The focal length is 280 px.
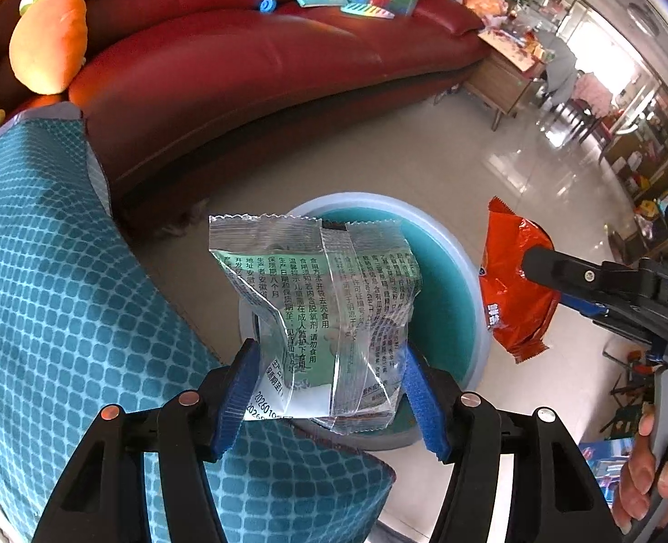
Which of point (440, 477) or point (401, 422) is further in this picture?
point (440, 477)

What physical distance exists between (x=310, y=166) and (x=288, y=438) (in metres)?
0.820

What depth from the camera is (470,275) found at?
0.262m

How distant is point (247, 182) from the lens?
29.99 inches

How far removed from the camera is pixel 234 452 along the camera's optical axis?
4.41 inches

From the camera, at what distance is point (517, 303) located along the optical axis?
0.128 meters

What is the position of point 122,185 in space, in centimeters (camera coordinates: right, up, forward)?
(-33.7, 14.0, 33.8)

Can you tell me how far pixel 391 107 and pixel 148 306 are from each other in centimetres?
104.4

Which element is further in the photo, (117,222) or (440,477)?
(440,477)

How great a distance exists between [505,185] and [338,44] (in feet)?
3.337

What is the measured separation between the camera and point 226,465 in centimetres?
10.6

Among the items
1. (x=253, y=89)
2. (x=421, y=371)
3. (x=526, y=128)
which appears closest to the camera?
(x=421, y=371)

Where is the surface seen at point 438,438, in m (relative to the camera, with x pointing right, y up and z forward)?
(0.030, -0.046, 0.064)

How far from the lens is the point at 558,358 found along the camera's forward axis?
77.9 centimetres

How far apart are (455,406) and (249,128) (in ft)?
1.955

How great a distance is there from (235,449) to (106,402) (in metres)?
0.076

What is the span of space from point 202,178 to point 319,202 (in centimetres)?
41.7

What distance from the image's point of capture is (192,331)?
17.7 centimetres

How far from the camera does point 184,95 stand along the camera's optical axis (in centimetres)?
34.2

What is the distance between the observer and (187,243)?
2.128 feet

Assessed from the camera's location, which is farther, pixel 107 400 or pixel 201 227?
pixel 201 227

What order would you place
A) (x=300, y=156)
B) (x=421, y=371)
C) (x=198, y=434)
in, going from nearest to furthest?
(x=198, y=434)
(x=421, y=371)
(x=300, y=156)

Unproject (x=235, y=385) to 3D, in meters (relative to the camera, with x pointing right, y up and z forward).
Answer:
(-0.031, -0.036, 0.081)
